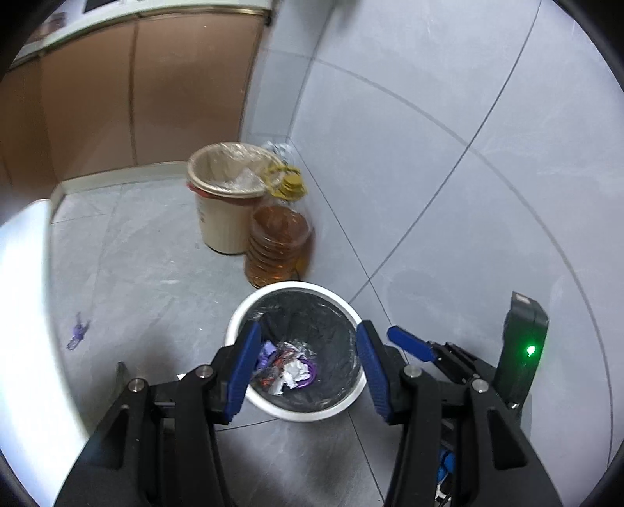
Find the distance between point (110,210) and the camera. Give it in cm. 69.6
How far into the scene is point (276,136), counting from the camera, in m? 0.739
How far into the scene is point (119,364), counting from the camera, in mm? 434
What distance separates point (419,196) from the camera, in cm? 31.7
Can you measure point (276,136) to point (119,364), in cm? 85.0
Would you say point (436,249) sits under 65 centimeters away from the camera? yes
